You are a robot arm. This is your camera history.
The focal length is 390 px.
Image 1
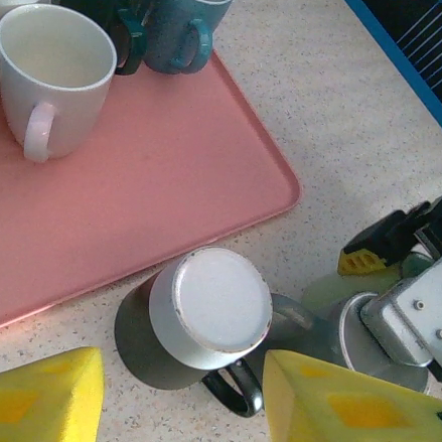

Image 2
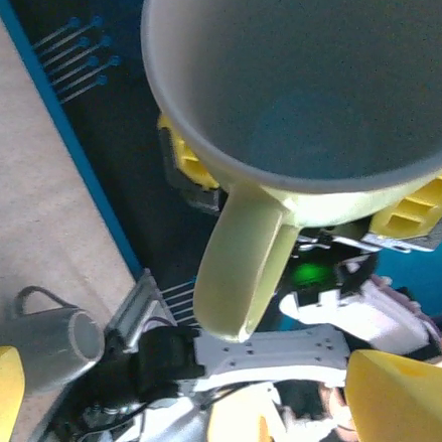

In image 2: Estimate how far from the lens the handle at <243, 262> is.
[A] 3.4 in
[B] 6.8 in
[A] 3.4 in

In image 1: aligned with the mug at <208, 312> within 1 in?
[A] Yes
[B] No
[B] No

